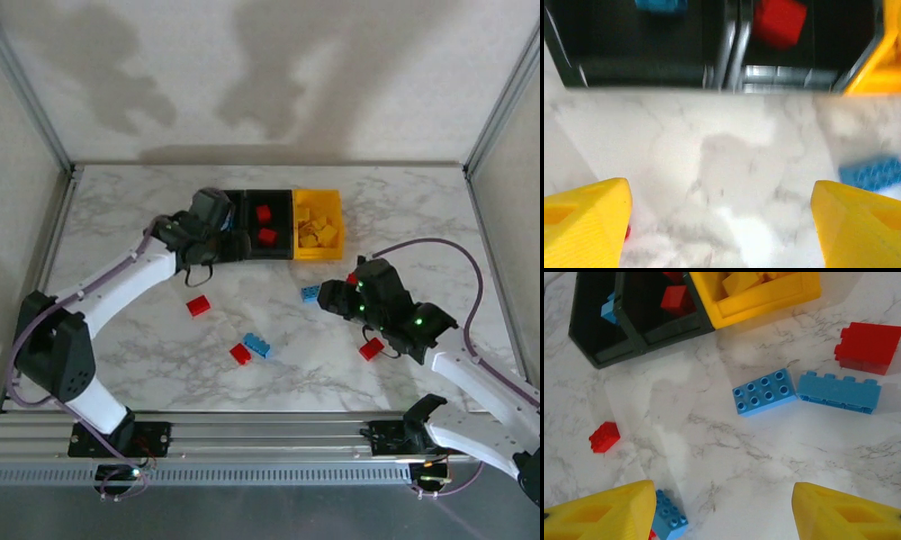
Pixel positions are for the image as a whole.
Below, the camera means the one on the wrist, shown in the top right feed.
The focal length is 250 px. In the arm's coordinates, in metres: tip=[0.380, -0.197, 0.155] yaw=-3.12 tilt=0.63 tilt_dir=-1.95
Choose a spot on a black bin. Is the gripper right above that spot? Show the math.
Black bin: pixel (644, 35)
Going straight down, the gripper lands at: (682, 156)
Gap right in the picture ≈ -0.036 m
Gap up in the picture ≈ 0.110 m
Picture right, in the arm's axes = (cos(yaw), sin(yaw)) = (cos(-3.12), sin(-3.12)) = (-1.000, -0.022)
Picture up, in the arm's axes = (-sin(yaw), cos(yaw)) = (0.022, -1.000)
Move = gap right * picture right + gap up * picture up = -0.036 * (-1.000, -0.022) + 0.110 * (0.022, -1.000) = (0.038, -0.109) m
New position = tip + move = (0.380, -0.197) + (0.038, -0.109) = (0.418, -0.306) m
Length of the move = sqrt(0.038^2 + (-0.109)^2) = 0.115 m
Lined up (within 0.02 m)? 0.115 >= 0.02, so no
